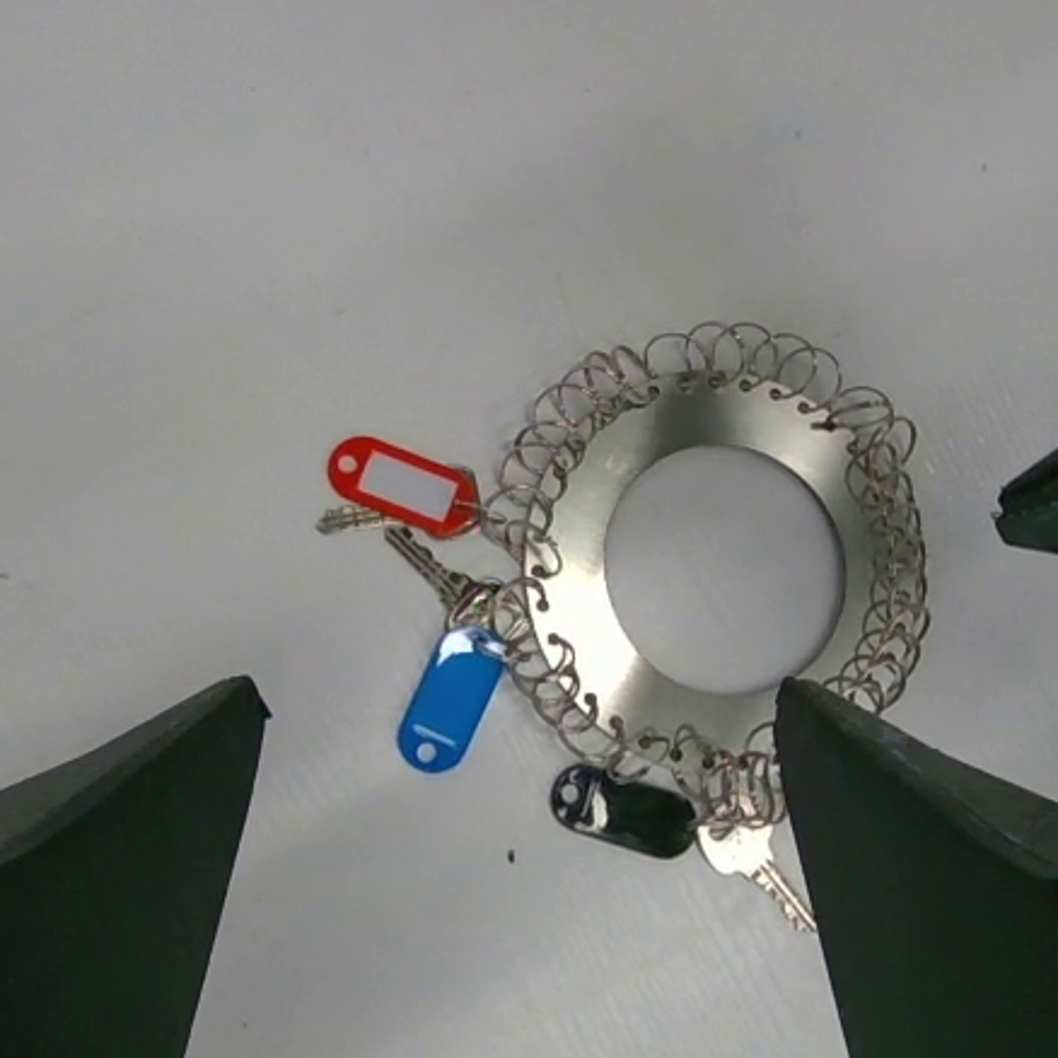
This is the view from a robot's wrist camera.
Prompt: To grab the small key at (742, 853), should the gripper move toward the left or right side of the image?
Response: right

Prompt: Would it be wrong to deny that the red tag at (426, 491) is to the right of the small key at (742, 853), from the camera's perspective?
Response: no

